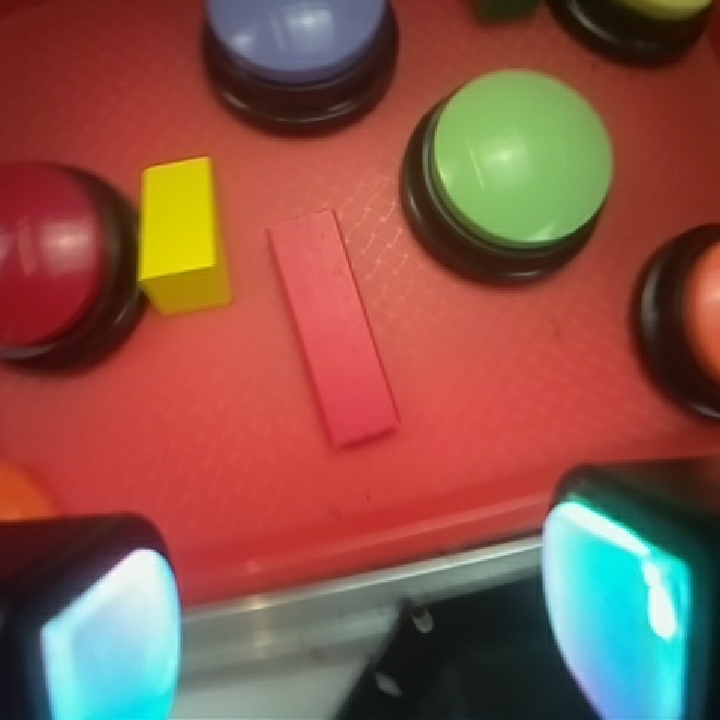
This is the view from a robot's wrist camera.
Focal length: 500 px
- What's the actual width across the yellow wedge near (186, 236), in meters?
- 0.032 meters
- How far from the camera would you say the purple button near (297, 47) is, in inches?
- 7.7 inches
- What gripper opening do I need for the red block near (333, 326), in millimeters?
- 28 millimeters
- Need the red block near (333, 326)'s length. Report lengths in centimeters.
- 9.4 centimeters
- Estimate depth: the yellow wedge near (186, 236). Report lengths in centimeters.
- 19.6 centimeters
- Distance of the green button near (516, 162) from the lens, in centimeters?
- 18.8 centimeters
